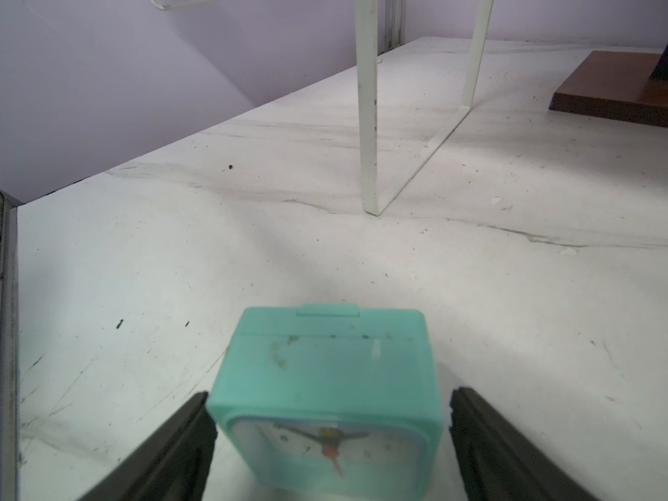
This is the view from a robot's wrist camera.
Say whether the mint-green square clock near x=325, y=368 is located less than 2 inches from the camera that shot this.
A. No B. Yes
A
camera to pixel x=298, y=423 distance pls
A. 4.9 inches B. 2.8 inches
B
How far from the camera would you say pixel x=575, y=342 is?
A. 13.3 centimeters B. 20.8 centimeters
A
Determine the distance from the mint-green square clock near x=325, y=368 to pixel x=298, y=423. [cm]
1.4 centimeters
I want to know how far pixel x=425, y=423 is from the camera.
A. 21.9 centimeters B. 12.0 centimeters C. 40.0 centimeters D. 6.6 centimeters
D
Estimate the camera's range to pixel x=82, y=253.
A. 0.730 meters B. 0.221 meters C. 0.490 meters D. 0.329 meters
B
